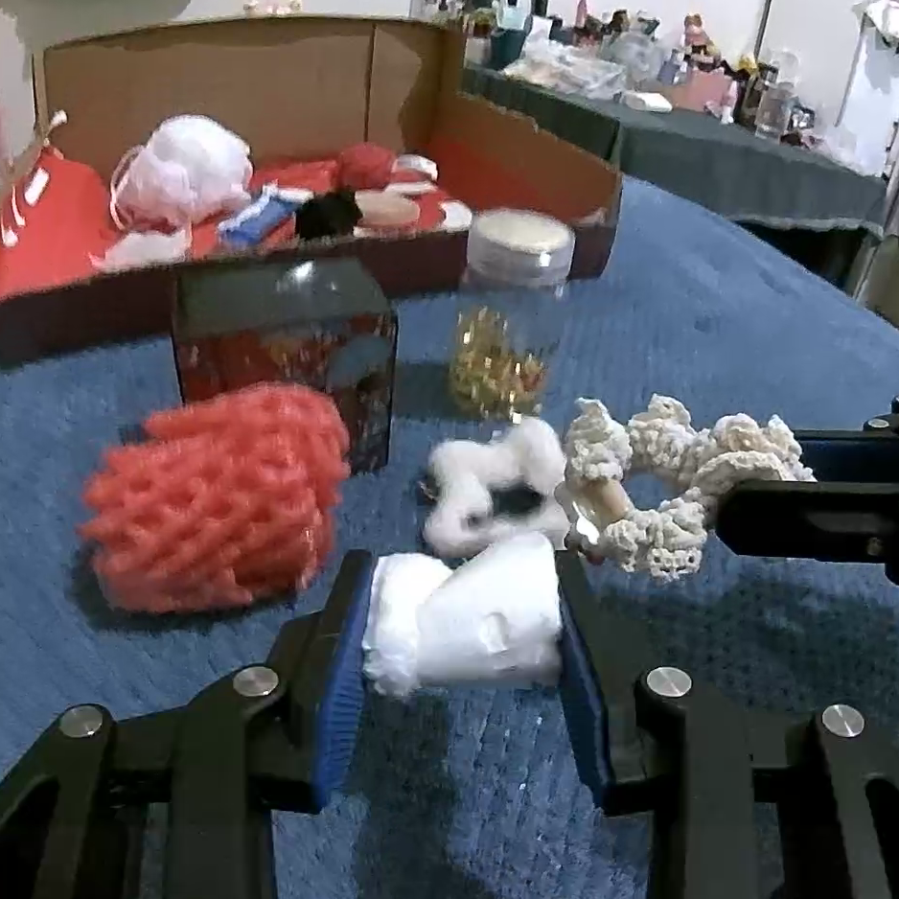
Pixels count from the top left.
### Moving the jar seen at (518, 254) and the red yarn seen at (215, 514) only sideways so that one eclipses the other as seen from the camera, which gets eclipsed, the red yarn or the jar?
the jar

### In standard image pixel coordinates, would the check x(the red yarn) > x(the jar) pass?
no

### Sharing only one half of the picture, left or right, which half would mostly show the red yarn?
left

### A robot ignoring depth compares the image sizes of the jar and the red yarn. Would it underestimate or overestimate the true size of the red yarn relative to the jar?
overestimate

